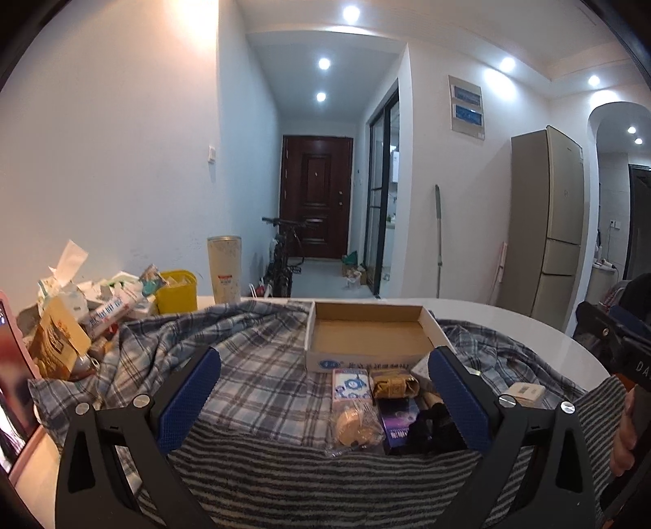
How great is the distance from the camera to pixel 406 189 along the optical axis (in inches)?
64.87

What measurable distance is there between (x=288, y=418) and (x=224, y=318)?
239 mm

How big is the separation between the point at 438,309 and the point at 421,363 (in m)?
0.37

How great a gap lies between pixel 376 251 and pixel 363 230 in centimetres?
70.3

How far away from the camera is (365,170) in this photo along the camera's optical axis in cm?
326.8

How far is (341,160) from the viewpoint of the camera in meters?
4.02

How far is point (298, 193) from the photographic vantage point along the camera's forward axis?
413.8 centimetres

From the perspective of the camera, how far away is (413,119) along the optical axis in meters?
1.42

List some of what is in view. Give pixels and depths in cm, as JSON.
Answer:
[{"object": "striped towel", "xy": [284, 467], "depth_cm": 16.4}, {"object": "purple box", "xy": [396, 423], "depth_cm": 23.6}, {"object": "yellow container", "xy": [175, 291], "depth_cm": 45.2}, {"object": "gold-wrapped packet", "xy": [394, 386], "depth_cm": 26.0}, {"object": "plaid cloth", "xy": [252, 366], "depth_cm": 36.2}, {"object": "blue-and-white packet", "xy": [350, 385], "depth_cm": 30.1}]

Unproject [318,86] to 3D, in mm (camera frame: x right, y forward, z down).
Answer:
(-82, 2397, -2274)

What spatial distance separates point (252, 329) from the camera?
1.452 ft

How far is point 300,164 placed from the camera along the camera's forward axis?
13.118 feet

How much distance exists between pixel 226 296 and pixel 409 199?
56.54 inches

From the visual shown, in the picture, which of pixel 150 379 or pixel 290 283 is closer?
pixel 150 379

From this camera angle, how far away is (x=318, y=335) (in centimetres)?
46.3

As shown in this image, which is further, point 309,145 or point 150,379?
point 309,145

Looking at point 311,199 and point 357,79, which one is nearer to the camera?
point 357,79

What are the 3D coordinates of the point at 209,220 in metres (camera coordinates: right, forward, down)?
(-0.684, 1.349, -0.320)
